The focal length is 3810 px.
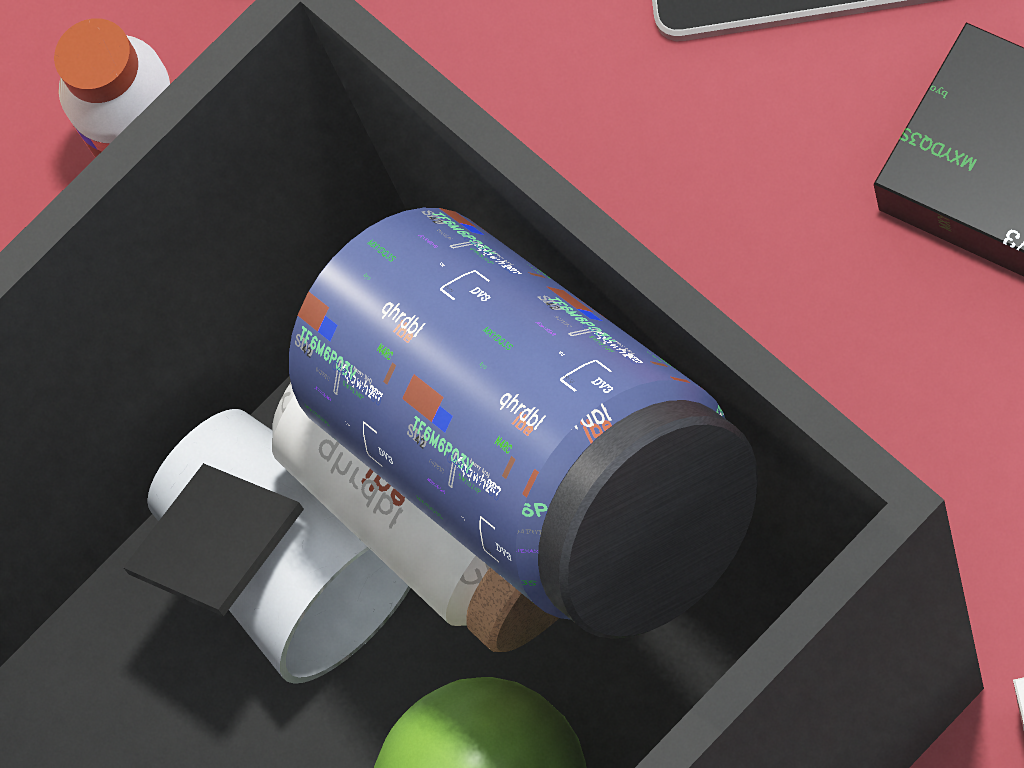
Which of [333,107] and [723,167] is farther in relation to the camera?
[723,167]

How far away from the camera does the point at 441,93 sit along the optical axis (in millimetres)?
1288

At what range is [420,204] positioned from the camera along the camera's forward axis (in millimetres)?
1445

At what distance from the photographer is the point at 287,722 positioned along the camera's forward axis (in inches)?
57.06

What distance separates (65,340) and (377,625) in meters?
0.19

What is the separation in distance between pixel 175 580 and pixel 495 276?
0.21 meters

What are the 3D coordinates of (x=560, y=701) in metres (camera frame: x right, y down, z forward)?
(0.018, 0.120, 1.433)

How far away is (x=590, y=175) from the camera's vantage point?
1.51 meters

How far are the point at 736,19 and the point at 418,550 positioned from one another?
0.29m

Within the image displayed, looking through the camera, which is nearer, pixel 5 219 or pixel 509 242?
pixel 509 242

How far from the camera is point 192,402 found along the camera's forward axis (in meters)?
1.45

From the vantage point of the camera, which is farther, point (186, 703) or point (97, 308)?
point (186, 703)

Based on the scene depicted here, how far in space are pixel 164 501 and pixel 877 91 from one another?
12.82 inches

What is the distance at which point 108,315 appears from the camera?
135.5cm

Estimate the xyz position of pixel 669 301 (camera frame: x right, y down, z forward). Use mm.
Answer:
(52, -27, 1247)

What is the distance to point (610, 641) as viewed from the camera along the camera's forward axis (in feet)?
4.72

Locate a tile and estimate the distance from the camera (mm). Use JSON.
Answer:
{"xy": [213, 539], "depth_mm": 1390}

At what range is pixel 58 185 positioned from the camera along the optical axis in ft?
5.08
